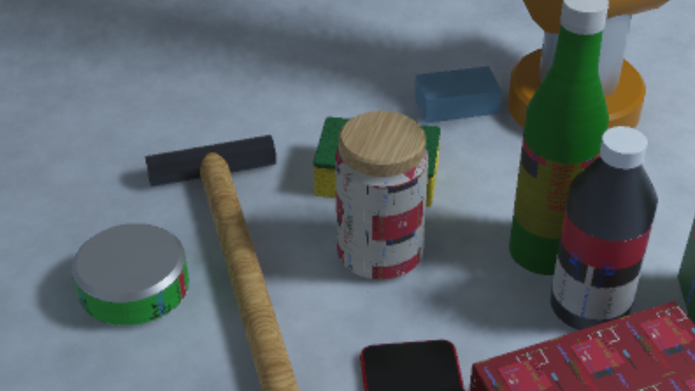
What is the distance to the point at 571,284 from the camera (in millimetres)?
782

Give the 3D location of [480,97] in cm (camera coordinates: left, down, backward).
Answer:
(-12.3, -9.1, -99.4)

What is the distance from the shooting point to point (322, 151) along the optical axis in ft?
2.979

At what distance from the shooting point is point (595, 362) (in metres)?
0.728

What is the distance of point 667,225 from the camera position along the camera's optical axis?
892 millimetres

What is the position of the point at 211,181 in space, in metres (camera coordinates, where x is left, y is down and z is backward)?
(0.113, -0.011, -0.903)

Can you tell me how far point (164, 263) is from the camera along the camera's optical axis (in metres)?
0.812

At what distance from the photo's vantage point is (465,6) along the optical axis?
1.159 m

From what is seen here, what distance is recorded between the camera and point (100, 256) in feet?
2.687

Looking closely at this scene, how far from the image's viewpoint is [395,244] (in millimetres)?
816

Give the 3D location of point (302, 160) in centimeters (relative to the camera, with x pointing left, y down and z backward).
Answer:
(3.9, -3.1, -96.1)

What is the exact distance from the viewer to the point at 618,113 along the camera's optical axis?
3.131ft
